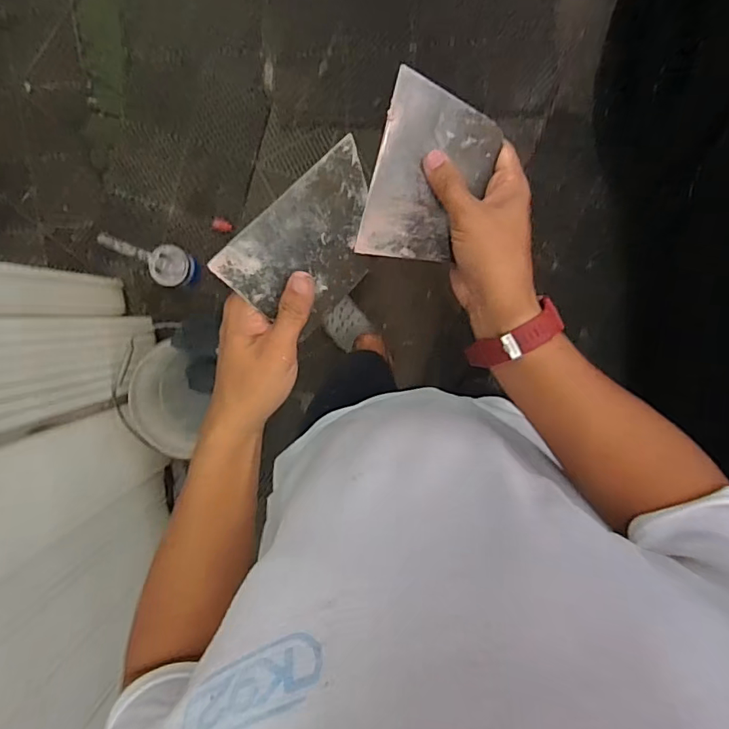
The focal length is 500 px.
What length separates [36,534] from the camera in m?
0.962

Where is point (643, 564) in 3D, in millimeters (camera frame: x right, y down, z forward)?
(165, 119, 290)

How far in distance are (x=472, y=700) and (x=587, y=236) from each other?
1.492m

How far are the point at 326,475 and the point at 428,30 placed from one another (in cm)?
145.2

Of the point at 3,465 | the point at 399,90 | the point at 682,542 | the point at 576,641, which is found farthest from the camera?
the point at 3,465

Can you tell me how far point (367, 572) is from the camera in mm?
284

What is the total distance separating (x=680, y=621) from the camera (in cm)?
24.2

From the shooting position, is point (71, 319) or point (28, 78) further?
point (28, 78)

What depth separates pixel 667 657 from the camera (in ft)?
0.734

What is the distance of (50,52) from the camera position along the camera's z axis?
1448 millimetres

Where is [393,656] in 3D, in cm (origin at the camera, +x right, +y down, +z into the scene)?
(1.4, 14.0, 23.7)

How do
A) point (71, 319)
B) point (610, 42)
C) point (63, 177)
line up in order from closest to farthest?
point (71, 319), point (610, 42), point (63, 177)

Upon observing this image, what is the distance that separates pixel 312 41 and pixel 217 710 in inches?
63.80

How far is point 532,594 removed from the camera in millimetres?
254

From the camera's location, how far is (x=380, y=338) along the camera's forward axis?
144.0 centimetres

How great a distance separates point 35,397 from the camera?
979 millimetres

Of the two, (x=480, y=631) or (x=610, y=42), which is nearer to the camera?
(x=480, y=631)

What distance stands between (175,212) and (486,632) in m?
1.516

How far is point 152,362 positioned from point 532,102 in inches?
49.22

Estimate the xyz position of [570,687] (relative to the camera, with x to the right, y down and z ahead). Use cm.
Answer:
(9.0, 14.0, 21.3)

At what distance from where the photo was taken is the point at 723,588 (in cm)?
27.4

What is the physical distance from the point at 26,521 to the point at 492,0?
1.690 metres
